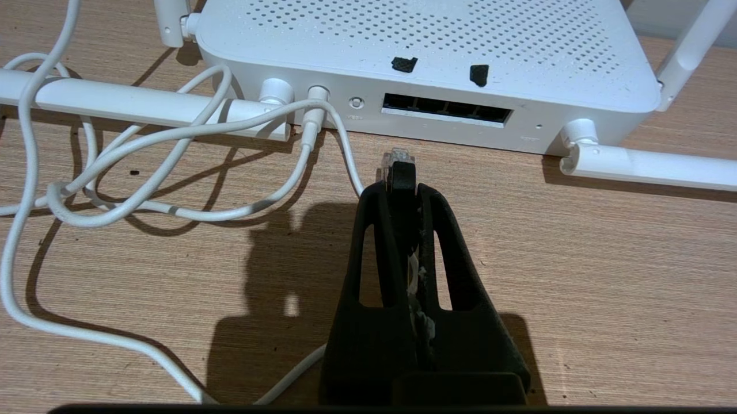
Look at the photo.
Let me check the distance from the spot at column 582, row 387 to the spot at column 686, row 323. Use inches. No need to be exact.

2 inches

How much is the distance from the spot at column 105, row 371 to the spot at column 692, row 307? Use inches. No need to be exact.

9 inches

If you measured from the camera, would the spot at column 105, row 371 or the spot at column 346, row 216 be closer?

the spot at column 105, row 371

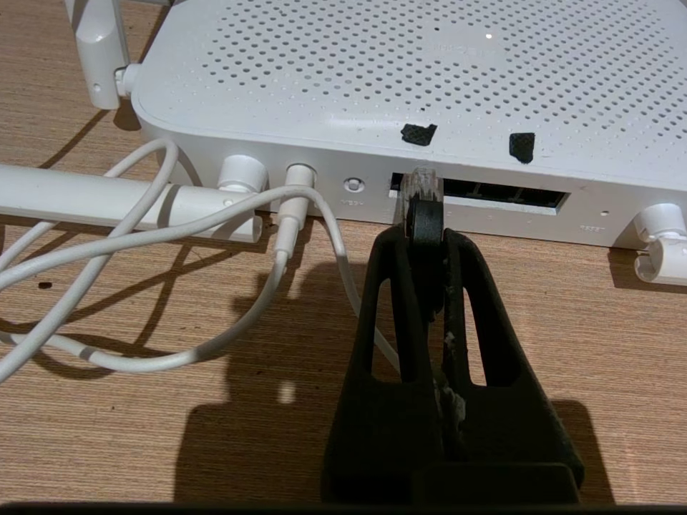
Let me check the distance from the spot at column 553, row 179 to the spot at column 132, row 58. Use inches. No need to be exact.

7 inches

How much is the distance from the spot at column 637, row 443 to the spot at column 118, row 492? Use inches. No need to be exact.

5 inches

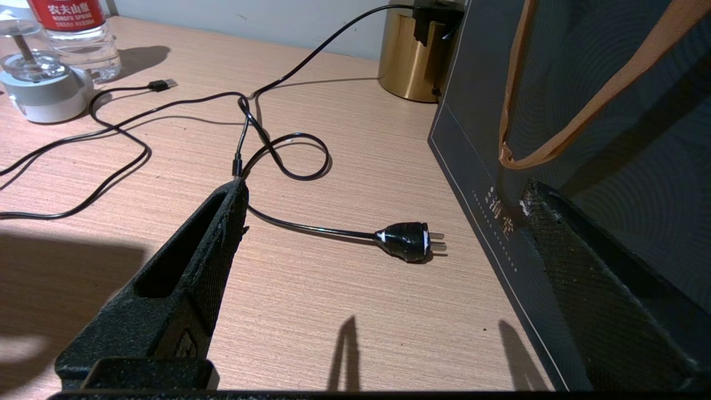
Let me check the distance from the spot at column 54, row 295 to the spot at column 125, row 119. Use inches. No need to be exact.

9 inches

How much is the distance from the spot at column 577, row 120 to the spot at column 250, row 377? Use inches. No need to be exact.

9 inches

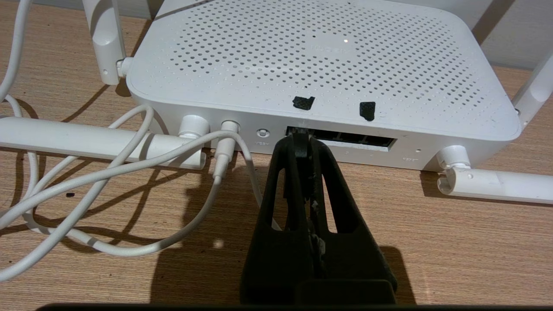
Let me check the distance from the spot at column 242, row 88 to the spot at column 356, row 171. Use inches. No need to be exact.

3 inches

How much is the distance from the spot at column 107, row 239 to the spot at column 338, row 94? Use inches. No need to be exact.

5 inches

